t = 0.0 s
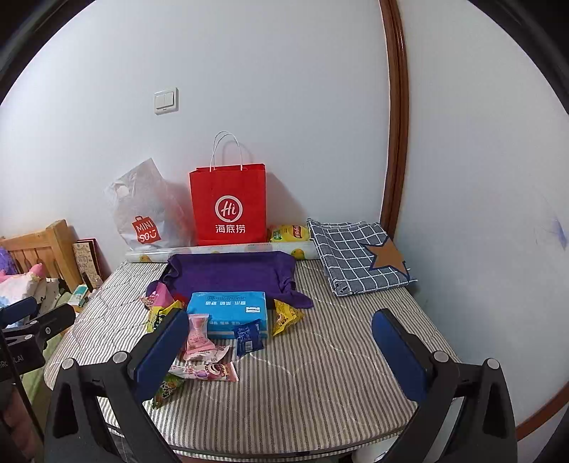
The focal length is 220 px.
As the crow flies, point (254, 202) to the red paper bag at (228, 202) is 8.0 centimeters.
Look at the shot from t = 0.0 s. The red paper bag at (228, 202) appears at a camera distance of 63.2 centimeters.
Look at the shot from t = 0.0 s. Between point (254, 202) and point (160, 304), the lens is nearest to point (160, 304).
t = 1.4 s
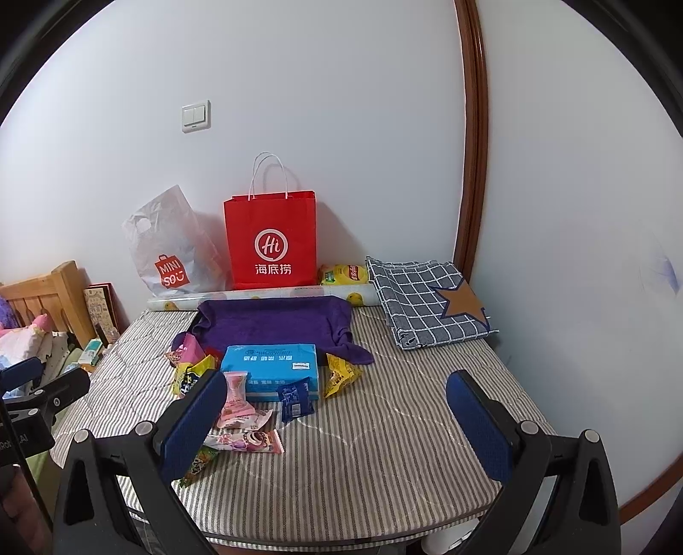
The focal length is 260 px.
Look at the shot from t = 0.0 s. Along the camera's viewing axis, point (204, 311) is 37.9 centimeters out.
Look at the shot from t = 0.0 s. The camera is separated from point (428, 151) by 51.6 centimeters.
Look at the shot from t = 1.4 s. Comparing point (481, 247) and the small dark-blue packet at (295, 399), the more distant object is point (481, 247).
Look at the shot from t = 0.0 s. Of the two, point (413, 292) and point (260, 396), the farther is point (413, 292).
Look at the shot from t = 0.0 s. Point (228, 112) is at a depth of 59.6 centimeters.
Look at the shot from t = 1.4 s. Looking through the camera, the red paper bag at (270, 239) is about 62.7 centimeters away.
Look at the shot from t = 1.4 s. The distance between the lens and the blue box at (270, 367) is 38.2 centimeters.
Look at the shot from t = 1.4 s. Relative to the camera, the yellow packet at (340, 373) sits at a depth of 39.7 centimeters.
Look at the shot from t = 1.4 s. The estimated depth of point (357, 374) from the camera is 44.9 centimeters.
